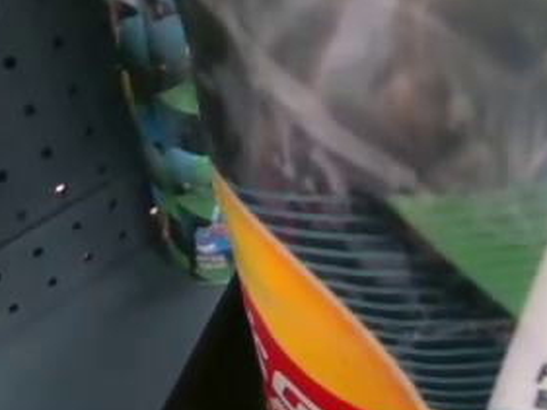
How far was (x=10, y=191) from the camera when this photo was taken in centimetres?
32.9

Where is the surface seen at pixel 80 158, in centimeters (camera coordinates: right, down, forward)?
(-10.0, -2.4, 35.2)

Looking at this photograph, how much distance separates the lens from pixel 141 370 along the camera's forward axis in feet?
1.128

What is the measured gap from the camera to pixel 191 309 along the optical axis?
37.1 centimetres

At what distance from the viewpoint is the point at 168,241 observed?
1.247 ft

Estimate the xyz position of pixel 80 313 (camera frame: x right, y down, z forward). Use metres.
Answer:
(-0.107, 0.062, 0.370)

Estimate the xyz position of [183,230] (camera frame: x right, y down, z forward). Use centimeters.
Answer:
(-4.8, 1.4, 35.8)

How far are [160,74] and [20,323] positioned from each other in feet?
0.544

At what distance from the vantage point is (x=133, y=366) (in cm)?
34.6

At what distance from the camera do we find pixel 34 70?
314 millimetres

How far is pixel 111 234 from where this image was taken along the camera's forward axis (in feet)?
1.267

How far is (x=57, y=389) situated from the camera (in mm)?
337

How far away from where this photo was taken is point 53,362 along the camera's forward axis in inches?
13.69

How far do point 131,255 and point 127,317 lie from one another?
4.7 cm
